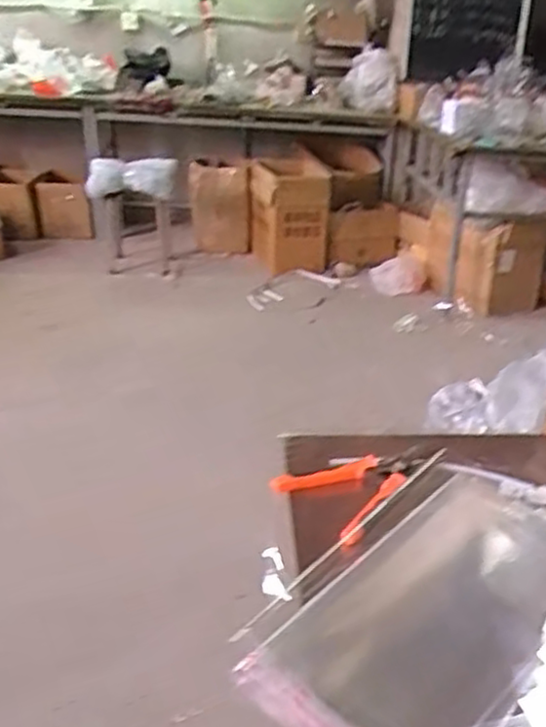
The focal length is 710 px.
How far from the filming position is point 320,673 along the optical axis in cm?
54.7

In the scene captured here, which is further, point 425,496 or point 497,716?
point 425,496

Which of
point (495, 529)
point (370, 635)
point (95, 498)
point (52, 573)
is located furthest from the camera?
point (95, 498)

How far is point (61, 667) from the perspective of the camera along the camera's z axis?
150.8 centimetres

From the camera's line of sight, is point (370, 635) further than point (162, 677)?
No

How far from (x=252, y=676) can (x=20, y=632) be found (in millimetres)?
1235

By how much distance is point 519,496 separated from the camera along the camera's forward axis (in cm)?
78.3

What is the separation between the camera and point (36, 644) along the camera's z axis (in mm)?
1565

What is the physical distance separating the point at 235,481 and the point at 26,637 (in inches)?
25.96

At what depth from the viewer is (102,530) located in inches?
76.15

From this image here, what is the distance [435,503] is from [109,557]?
4.400ft

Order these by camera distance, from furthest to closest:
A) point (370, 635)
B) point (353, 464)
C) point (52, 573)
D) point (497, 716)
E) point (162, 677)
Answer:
point (52, 573) > point (162, 677) > point (353, 464) > point (370, 635) > point (497, 716)

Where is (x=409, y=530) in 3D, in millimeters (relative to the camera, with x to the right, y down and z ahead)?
(138, 170, 701)

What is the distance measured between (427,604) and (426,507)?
0.139m

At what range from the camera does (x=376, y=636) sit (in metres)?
0.576

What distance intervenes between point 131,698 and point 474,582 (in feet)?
3.352

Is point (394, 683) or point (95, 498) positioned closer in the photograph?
point (394, 683)

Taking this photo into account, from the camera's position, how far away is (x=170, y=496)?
199.2 centimetres

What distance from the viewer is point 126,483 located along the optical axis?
2046mm

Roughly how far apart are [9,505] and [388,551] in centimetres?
153.4

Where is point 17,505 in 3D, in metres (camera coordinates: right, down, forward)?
(-0.690, 0.391, 1.967)

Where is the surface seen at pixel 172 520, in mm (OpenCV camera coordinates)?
(-275, 435, 1949)

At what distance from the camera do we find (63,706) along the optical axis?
1.401 meters
